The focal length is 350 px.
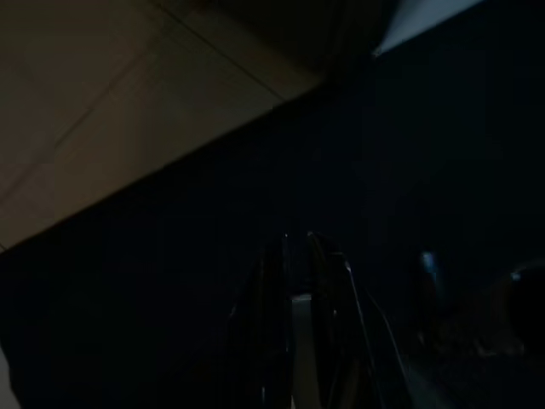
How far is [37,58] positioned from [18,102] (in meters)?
0.116

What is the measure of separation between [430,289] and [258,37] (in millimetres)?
672

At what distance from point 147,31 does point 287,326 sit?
0.912 metres

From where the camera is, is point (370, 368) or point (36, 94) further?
point (36, 94)

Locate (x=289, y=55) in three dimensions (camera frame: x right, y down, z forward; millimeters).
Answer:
(30, -358, 800)

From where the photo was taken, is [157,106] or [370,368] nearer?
[370,368]

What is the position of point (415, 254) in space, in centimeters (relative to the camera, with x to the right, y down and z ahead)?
(26.2, 8.9, 64.2)

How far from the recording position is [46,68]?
31.01 inches

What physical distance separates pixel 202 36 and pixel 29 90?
0.422 m

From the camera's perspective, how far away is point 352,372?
2.47 inches

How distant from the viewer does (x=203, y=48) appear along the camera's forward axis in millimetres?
800

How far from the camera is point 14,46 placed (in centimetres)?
79.6

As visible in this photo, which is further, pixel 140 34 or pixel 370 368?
pixel 140 34

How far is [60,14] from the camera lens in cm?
81.0

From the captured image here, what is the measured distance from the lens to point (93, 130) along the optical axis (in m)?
0.762

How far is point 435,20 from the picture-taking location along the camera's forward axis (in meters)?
0.809

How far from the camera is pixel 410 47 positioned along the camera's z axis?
0.792 meters

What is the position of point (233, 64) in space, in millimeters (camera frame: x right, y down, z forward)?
(-100, -336, 795)

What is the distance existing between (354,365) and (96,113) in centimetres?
86.0

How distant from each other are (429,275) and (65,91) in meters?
0.880

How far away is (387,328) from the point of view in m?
0.070
